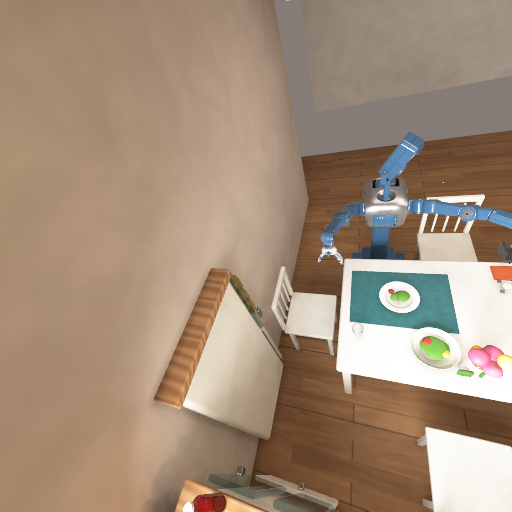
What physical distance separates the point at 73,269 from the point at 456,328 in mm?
2079

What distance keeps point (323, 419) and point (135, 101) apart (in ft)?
8.36

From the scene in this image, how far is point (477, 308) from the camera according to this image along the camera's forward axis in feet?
5.59

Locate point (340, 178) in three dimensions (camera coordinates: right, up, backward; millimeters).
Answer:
(1366, 1253, -4174)

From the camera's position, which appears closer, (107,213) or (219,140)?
(107,213)

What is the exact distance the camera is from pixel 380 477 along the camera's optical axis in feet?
6.18

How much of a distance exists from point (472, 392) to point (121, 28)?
2357 millimetres

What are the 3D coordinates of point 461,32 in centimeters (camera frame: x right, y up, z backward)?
(346.4, 376.7, -435.2)

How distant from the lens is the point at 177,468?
4.062ft

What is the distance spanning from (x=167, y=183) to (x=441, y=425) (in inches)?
100.65

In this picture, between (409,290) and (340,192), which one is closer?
(409,290)

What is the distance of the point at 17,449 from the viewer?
65.4 centimetres

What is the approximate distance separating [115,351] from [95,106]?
818 millimetres

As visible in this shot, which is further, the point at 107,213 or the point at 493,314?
the point at 493,314

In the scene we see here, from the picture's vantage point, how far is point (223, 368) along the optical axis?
56.29 inches

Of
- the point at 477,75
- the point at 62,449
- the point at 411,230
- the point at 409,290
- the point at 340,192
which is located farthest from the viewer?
the point at 477,75

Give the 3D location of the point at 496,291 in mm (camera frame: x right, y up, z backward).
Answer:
(1616, -239, -1735)

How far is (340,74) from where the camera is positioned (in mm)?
5241

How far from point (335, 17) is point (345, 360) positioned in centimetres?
578.1

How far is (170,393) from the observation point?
1.08m

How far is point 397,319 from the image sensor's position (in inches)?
70.71

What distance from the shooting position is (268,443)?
7.249ft

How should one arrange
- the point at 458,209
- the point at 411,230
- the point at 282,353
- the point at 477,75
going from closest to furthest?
1. the point at 458,209
2. the point at 282,353
3. the point at 411,230
4. the point at 477,75
